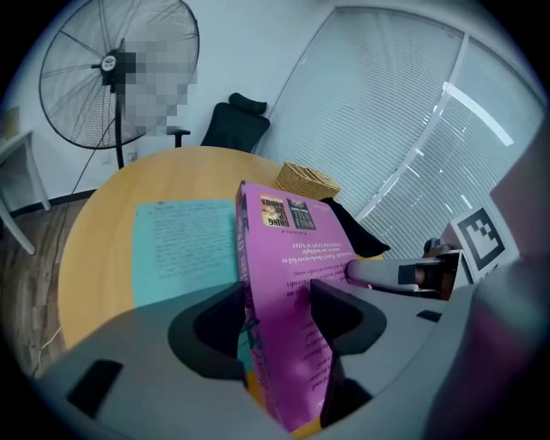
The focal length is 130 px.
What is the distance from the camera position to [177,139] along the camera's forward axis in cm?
66.3

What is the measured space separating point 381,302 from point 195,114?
1.379 meters

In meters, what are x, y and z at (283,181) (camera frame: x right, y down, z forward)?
(0.028, -0.139, 0.470)

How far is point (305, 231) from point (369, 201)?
0.686m

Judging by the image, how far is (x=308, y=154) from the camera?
2.660 feet

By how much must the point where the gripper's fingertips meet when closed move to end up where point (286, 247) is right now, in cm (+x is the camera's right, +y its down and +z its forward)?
(0.2, -2.8, 0.5)

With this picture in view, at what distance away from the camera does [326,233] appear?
152 millimetres

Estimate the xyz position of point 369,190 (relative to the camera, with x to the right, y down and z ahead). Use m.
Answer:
(0.510, -0.156, 0.605)

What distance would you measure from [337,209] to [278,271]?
1.599 ft

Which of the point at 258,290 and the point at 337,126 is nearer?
the point at 258,290

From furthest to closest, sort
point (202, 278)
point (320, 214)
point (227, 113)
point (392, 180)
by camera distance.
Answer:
point (227, 113)
point (392, 180)
point (320, 214)
point (202, 278)

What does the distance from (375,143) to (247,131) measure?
930 mm

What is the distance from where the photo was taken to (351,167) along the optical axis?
25.60 inches

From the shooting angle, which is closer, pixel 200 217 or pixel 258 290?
pixel 258 290

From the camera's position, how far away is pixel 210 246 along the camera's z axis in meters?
0.157

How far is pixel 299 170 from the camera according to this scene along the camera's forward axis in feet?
1.582

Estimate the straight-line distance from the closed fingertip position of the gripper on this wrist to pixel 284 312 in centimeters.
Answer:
2.9

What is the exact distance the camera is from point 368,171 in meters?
0.591

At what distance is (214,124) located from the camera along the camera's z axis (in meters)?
0.880

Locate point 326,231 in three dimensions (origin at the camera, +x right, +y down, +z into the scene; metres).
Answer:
(0.064, 0.016, 0.155)

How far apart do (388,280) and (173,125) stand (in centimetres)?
142.2

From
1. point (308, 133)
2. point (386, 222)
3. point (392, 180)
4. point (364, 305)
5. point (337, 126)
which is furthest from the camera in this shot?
point (308, 133)

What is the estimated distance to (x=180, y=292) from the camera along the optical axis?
4.09 inches

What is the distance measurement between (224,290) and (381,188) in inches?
30.69

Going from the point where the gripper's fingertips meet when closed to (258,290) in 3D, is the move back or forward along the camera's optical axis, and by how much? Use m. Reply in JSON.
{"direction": "back", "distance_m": 0.020}

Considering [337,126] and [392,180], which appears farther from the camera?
[337,126]

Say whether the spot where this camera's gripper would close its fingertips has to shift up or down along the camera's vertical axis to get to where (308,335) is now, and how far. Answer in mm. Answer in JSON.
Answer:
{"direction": "down", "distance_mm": 39}
